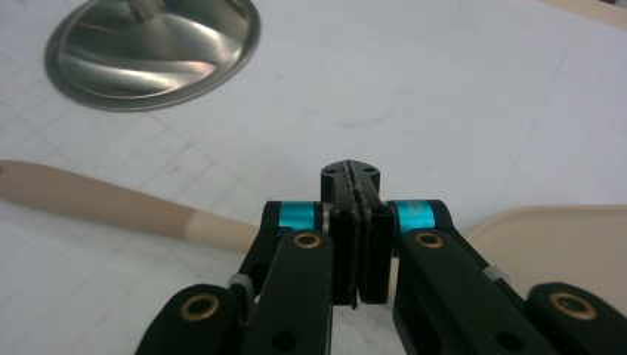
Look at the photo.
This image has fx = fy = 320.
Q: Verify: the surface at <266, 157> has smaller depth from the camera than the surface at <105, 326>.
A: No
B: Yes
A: A
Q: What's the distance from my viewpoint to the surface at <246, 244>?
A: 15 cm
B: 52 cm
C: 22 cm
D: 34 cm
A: A
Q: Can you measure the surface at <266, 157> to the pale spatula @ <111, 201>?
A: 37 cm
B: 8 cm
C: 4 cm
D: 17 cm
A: B
